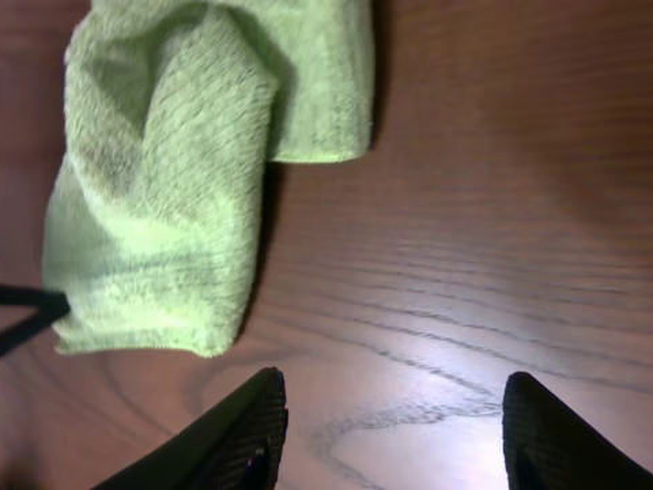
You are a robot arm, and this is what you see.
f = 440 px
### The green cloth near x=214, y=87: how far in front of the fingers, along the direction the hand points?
126 millimetres

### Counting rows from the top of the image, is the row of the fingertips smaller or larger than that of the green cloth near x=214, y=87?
larger

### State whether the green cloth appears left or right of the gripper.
left

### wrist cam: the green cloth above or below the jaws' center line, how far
up 54 millimetres

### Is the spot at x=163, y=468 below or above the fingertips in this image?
below

